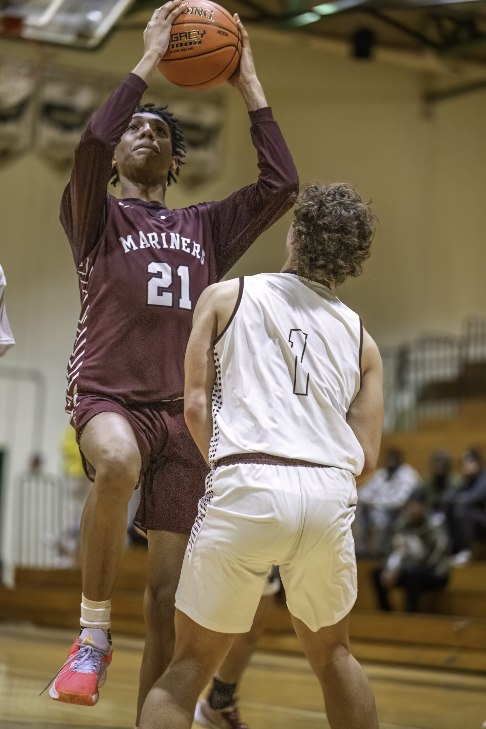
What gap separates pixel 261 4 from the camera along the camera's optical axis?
28.7m

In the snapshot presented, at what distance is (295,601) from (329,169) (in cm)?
2345

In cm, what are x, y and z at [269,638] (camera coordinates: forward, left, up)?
(1762, -26, -269)

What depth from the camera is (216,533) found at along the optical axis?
511 centimetres

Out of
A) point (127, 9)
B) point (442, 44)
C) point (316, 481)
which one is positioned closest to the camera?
point (316, 481)

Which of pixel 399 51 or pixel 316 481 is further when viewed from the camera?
pixel 399 51

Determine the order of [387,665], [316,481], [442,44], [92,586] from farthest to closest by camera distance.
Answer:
[442,44] > [387,665] > [92,586] > [316,481]

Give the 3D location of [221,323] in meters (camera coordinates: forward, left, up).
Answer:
(5.43, 0.07, 0.12)

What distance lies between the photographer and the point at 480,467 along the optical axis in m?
19.4

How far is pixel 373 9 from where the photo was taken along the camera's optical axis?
25.2 m

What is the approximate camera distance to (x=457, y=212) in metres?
32.8

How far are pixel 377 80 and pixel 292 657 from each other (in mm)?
17316

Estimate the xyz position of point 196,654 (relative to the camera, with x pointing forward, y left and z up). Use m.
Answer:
(5.18, 0.13, -0.84)

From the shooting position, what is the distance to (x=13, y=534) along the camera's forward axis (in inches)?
1149

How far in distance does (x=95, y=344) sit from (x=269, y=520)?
1.73 meters

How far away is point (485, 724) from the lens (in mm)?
8141

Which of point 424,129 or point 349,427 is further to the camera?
point 424,129

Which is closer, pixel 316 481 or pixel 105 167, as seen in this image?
pixel 316 481

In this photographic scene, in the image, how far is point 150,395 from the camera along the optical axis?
6.59m

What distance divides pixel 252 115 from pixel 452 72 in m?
24.4

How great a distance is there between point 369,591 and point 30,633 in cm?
424

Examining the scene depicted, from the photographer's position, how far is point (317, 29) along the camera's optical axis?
29234 mm

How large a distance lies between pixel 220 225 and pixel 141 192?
1.15 ft
